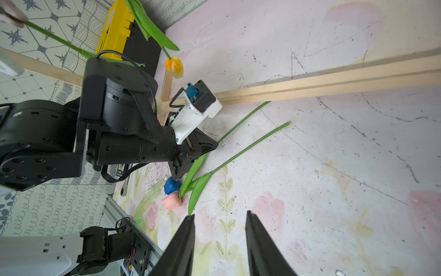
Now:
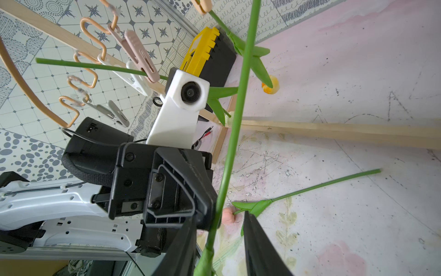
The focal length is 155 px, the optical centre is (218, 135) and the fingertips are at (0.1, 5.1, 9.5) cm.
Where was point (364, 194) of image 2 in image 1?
[279, 146]
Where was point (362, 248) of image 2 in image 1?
[281, 192]
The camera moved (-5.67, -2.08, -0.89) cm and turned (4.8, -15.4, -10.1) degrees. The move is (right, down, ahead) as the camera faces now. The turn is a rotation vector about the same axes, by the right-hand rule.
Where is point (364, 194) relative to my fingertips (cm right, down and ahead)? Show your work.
In image 1: (279, 146)
Lens distortion: small
With the camera's turn undone = (279, 146) rotated by (-4.8, 15.4, 10.1) degrees = (331, 179)
Shift in x = 331 - 364 = -33 px
Pixels from centre = 331 - 218 = 113 px
Depth = (focal length * move right - pixels from centre * move ahead) / shift = (155 * (-5.67) - 113 * (-0.89)) / (-33) = (-878.85 - (-100.57)) / (-33) = -778.28 / (-33) = 23.6 cm
Right of the camera ~ 22.4 cm
Down from the camera ~ 8.5 cm
From the fingertips = (right, down, depth) - fingertips = (22.4, 8.5, 23.6) - (0.1, 5.1, 9.5) = (22.3, 3.4, 14.1) cm
Between the fingers? no
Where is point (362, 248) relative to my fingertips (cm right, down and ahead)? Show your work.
In image 1: (281, 192)
Lens distortion: small
With the camera's turn undone = (281, 192) rotated by (-4.8, 15.4, 10.1) degrees = (325, 235)
Shift in x = 325 - 362 = -37 px
Pixels from centre = 325 - 218 = 107 px
Depth = (focal length * move right - pixels from centre * move ahead) / shift = (155 * (-5.67) - 107 * (-0.89)) / (-37) = (-878.85 - (-95.23)) / (-37) = -783.62 / (-37) = 21.2 cm
Right of the camera ~ 19.8 cm
Down from the camera ~ 14.6 cm
From the fingertips = (right, down, depth) - fingertips = (19.8, 14.6, 21.2) - (0.1, 5.1, 9.5) = (19.7, 9.5, 11.7) cm
Between the fingers? no
